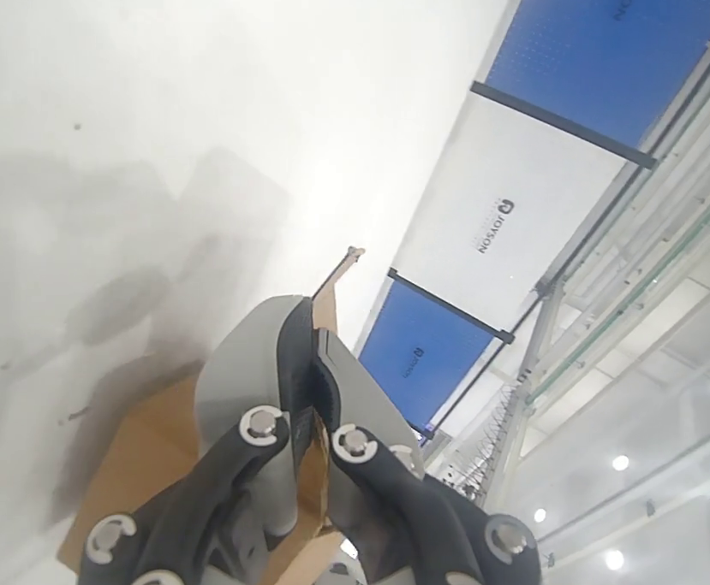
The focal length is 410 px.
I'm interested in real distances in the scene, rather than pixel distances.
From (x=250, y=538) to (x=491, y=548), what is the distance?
0.164 ft

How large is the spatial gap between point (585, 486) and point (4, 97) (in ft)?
20.333

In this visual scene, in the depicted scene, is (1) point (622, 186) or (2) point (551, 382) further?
(2) point (551, 382)

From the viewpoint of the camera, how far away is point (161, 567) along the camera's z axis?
58 millimetres

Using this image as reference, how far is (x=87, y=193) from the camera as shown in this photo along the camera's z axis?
100 millimetres

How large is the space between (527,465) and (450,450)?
1099mm

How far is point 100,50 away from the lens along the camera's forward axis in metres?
0.087

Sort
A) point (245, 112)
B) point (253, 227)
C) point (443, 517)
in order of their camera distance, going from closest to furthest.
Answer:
point (443, 517) → point (245, 112) → point (253, 227)

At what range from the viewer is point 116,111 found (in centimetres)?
9.8

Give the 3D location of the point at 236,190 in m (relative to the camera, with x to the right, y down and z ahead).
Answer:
(-0.046, -0.040, 0.159)

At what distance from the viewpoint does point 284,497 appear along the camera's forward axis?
3.70 inches

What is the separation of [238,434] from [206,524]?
0.021 m

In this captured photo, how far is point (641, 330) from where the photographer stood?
507.6 cm

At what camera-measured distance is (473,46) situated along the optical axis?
0.335 metres

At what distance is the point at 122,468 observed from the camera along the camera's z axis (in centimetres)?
13.6

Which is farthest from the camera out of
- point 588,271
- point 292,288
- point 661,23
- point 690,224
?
point 588,271

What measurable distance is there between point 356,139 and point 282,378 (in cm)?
17.0

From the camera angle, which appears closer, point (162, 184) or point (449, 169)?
point (162, 184)

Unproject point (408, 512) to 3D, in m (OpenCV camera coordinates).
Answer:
(0.010, 0.042, 0.075)

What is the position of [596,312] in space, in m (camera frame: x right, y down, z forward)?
(2.975, 0.256, 5.299)

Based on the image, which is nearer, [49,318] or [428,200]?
[49,318]

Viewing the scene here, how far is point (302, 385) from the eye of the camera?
0.393ft

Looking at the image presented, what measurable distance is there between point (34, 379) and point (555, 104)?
9.883 feet
